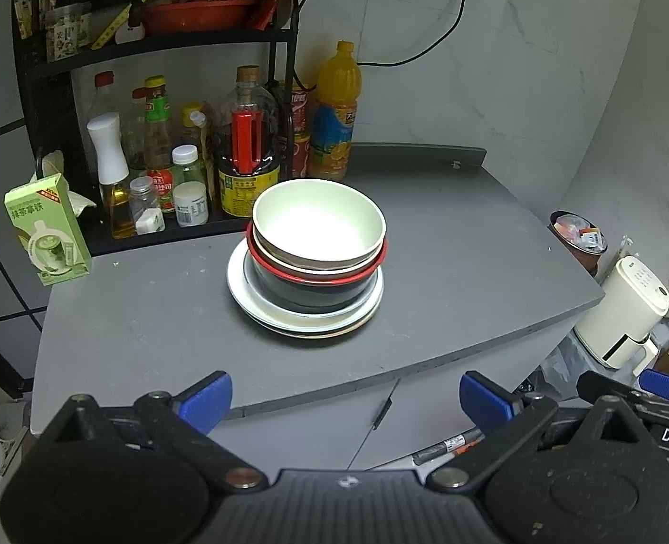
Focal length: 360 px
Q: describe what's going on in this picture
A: a grey counter has a stack of bowls and plates sitting on it, with a black shelf full of bottles and jars at the back left. a white appliance with a handle is off to the right, below the counter. black gripper parts with blue pads show along the bottom edge.
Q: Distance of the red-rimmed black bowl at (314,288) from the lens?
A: ~373 mm
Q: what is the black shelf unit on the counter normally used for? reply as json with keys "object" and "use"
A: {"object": "black shelf unit", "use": "storing bottles, jars and other kitchen items"}
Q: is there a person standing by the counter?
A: no, nobody's there
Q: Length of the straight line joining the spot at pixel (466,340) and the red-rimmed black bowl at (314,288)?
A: ~226 mm
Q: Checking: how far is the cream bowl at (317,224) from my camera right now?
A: ~451 mm
